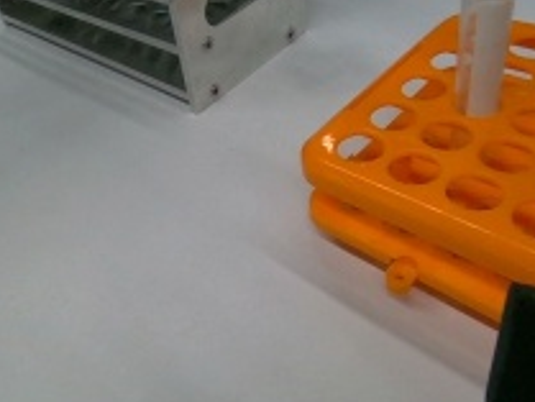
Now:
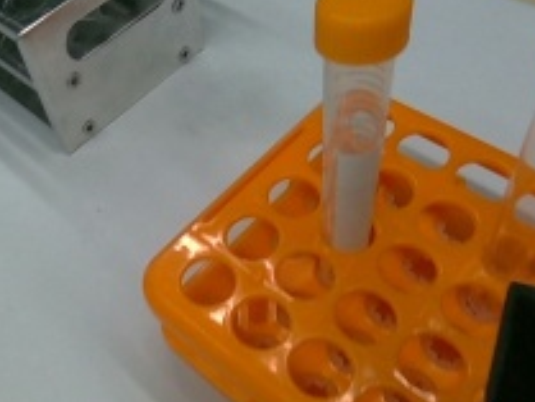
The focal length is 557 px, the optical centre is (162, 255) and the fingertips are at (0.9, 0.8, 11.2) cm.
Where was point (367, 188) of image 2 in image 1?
[501, 44]
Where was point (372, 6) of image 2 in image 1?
out of view
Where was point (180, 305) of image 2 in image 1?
[338, 164]
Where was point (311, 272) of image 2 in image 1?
[450, 134]
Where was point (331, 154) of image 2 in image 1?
[469, 12]
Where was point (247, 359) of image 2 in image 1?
[407, 192]
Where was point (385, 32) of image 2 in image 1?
out of view
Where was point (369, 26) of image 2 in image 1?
out of view
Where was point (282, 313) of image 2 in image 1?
[431, 162]
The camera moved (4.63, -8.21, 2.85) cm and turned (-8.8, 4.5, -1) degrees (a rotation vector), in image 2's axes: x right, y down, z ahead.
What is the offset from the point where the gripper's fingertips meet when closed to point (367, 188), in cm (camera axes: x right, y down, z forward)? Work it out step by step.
Same point in image 1: (501, 44)
Lens distortion: small
Without the rotation = (501, 44) rotated by (8.8, -4.5, 1) degrees = (469, -42)
Shift in y = -42 - 188 = -230 px
Pixels from centre = -42 - 255 = -297 px
Depth = (focal length · move down - pixels from centre · move ahead) / shift = (557 · (-8.21) - (-297) · 2.85) / (-230) = (-4572.97 - (-846.45)) / (-230) = -3726.52 / (-230) = 16.2 cm
Right of the camera = (x - centre x) · depth / focal length = (367 - 162) · 16.2 / 557 = 6.0 cm
Down from the camera = (y - centre y) · depth / focal length = (188 - 255) · 16.2 / 557 = -1.9 cm
From the fingertips = (right, down, depth) - fingertips = (6.0, -1.9, 16.2) - (0.9, 0.8, 11.2) = (5.1, -2.7, 5.0) cm
Would the fingertips close on that exact spot? no
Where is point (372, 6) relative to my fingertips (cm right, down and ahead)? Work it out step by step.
Same point in image 1: out of view, so can't triangulate
Estimated depth ≈ 11.9 cm
Right of the camera = (x - centre x) · depth / focal length = (372 - 162) · 11.9 / 557 = 4.5 cm
Down from the camera = (y - centre y) · depth / focal length = (6 - 255) · 11.9 / 557 = -5.3 cm
From the fingertips = (right, down, depth) - fingertips = (4.5, -5.3, 11.9) - (0.9, 0.8, 11.2) = (3.6, -6.1, 0.7) cm
Would the fingertips close on that exact spot? no
